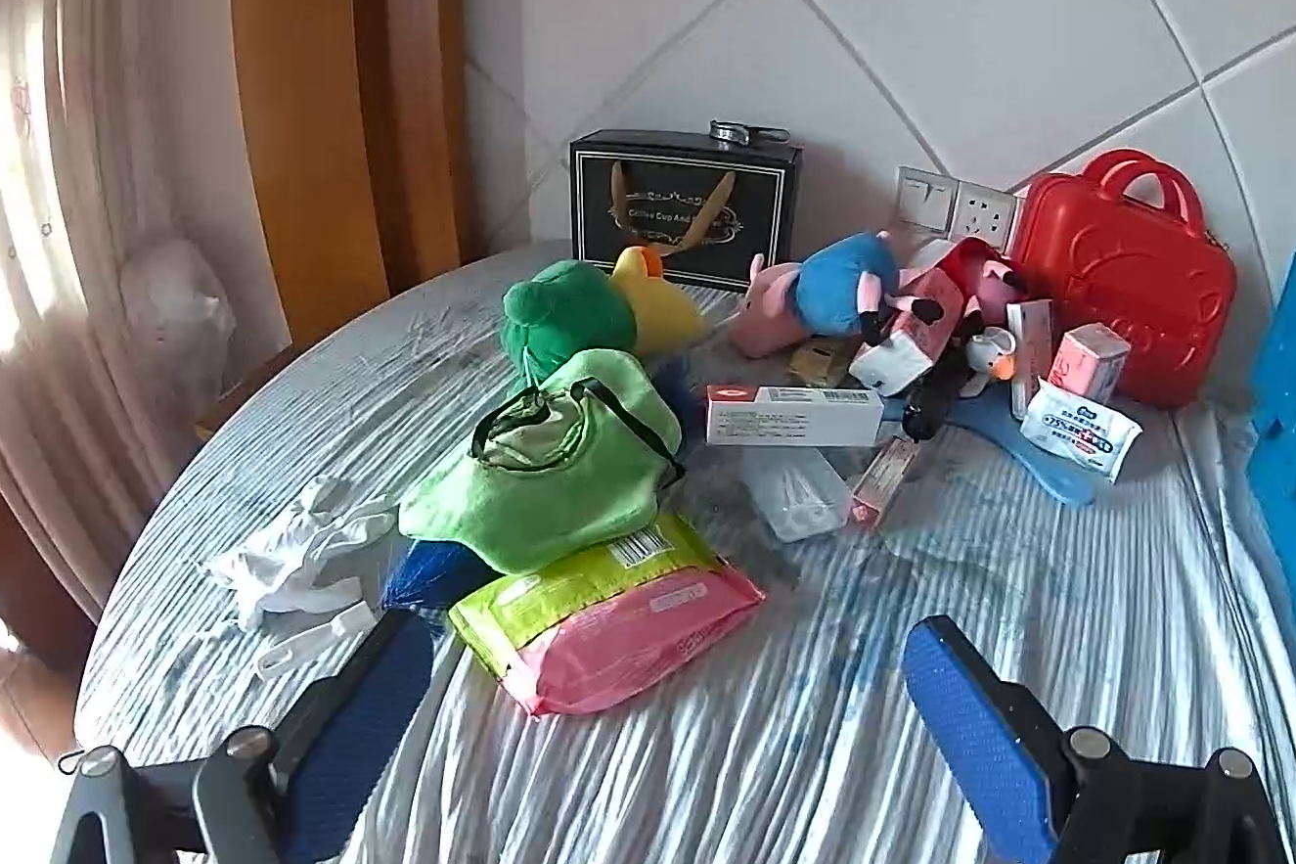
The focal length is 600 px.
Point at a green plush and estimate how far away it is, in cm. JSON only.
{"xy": [564, 312], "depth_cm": 47.7}
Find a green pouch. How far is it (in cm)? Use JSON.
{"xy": [558, 471], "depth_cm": 39.9}
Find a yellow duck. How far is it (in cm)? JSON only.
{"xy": [667, 316], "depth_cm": 54.7}
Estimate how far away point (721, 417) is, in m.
0.441
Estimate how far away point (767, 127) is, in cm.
70.5
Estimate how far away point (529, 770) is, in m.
0.287
